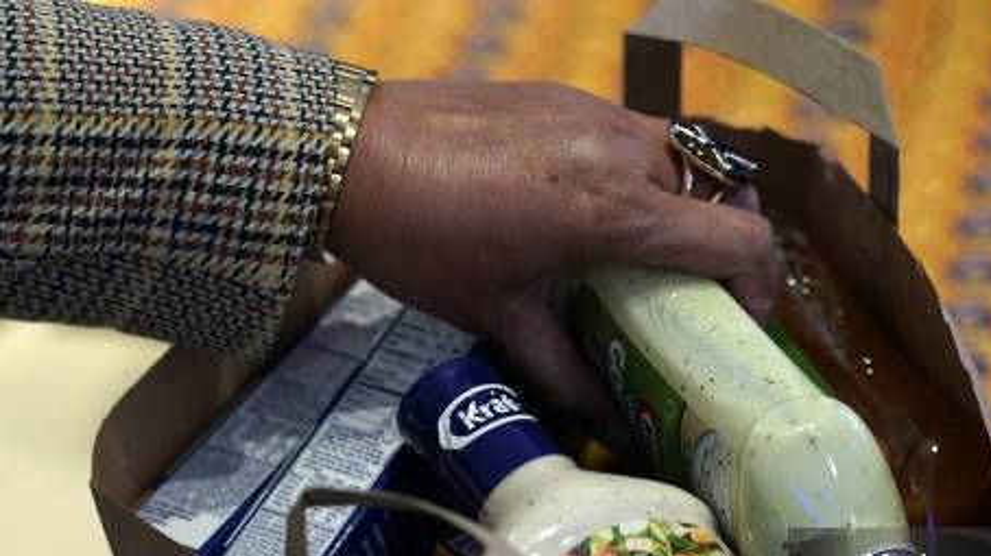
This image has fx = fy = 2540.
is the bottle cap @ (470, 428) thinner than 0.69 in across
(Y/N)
N
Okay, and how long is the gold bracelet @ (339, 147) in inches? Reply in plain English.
I'd put the gold bracelet @ (339, 147) at 2.6 in.
